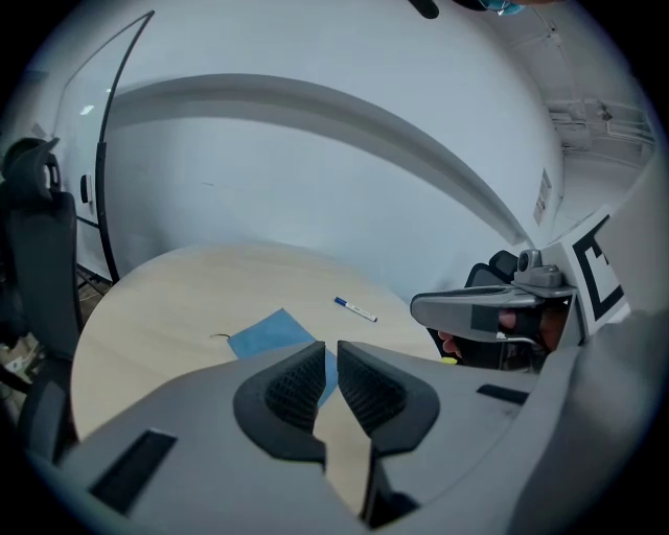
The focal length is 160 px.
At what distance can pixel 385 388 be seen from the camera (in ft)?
0.197

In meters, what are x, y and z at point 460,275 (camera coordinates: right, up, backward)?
(1.119, -0.077, -1.204)

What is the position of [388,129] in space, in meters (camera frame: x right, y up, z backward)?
(0.270, 0.712, -0.638)

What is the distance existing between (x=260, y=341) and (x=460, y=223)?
136.0 centimetres

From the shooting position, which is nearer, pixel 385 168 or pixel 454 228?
pixel 385 168

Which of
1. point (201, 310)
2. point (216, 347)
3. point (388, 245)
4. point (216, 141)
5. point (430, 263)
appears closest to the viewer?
point (216, 347)

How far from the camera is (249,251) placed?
25.64 inches

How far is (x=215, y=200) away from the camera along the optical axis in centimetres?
67.6

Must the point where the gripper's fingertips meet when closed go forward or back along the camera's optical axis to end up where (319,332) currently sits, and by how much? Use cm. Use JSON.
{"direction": "forward", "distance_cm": 26.9}

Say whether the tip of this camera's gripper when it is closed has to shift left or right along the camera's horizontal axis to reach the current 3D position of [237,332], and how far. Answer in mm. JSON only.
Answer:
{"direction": "left", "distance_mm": 224}

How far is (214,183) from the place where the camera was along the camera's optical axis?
638 mm

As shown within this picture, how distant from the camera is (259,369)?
6.6cm

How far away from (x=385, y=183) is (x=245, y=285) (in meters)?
0.826

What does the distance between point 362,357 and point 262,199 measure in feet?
2.786

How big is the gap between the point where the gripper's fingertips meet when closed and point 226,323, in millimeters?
340

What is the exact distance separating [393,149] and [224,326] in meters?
1.029

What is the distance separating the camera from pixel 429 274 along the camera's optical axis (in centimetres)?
112.4

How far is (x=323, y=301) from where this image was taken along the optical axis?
500 millimetres

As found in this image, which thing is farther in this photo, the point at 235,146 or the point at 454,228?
the point at 454,228

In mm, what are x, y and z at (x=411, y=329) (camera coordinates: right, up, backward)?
(254, -213, -483)

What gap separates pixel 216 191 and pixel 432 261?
1.444 metres

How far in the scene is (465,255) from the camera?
1.114 m

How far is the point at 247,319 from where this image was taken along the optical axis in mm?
344

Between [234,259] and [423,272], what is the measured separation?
1.196 m

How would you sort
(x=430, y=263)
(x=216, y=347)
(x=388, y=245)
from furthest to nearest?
(x=430, y=263), (x=388, y=245), (x=216, y=347)

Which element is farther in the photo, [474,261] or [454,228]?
[474,261]

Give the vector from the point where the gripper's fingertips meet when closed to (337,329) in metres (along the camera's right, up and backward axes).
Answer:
(-0.005, -0.116, -0.296)
